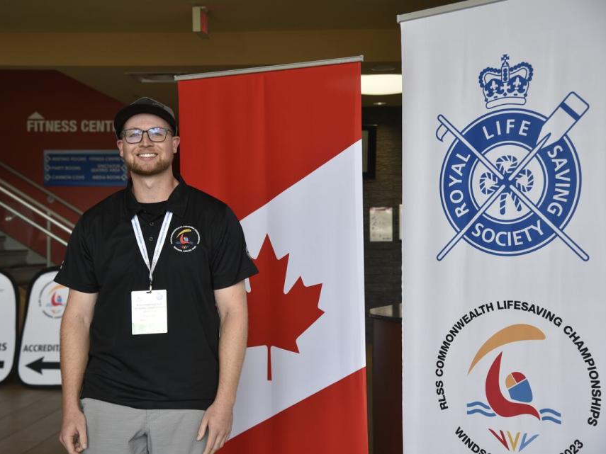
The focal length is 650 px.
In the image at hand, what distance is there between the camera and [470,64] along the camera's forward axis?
2418mm

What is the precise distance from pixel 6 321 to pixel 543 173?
205 inches

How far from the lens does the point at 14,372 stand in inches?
235

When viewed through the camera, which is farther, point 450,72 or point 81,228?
point 450,72

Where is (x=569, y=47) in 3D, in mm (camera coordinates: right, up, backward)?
(915, 616, -2246)

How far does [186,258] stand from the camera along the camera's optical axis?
1914 millimetres

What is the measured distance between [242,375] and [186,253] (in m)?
1.04

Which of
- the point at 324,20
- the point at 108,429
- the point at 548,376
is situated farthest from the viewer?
the point at 324,20

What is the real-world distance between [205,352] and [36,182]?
7635 mm

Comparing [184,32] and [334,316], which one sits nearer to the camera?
[334,316]

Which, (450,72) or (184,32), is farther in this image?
(184,32)

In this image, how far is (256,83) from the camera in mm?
2831

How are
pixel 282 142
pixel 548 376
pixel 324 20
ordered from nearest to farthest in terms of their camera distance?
pixel 548 376 → pixel 282 142 → pixel 324 20

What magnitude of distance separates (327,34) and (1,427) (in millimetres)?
4331

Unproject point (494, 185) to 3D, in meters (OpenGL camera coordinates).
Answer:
(0.69, 0.15, -2.35)

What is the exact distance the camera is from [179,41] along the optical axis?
6.21 metres

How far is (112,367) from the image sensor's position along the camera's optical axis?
189cm

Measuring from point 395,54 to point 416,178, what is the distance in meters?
3.91

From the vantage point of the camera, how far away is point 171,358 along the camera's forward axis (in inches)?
73.8

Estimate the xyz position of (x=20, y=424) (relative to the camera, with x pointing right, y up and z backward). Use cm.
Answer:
(-204, -143, -466)

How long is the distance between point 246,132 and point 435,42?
89cm

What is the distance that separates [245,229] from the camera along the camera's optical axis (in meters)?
2.82

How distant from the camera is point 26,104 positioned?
28.5 feet
